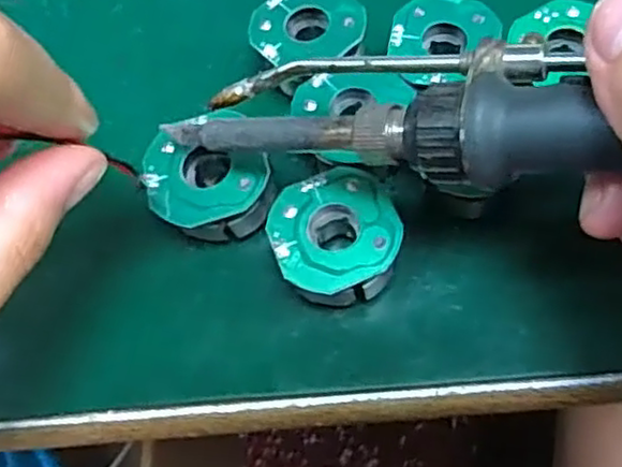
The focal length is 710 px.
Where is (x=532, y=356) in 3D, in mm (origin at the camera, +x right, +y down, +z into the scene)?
(55, 30, 173)

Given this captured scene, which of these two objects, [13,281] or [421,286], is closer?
[13,281]

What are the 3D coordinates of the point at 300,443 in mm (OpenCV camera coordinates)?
(-6, 239, 852)

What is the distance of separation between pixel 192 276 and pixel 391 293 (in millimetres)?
54

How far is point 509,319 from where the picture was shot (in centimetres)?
17.7

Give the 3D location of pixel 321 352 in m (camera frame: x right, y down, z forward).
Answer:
(0.003, 0.029, 0.182)

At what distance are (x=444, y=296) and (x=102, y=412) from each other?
8.9 cm

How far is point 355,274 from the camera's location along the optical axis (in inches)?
6.59

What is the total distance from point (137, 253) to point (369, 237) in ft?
0.225

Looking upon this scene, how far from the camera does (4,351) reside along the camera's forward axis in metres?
0.195

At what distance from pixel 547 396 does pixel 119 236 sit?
4.76 inches

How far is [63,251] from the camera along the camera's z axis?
20.4 cm

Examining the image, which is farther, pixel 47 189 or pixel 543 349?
pixel 543 349

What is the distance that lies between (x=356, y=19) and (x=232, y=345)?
0.309 ft

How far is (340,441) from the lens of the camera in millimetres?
816

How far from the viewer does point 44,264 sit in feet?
0.664

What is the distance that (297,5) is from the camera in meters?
0.202

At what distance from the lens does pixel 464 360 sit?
17.5cm

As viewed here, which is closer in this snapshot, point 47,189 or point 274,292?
point 47,189

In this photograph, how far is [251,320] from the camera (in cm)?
19.0

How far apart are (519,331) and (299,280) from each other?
57mm
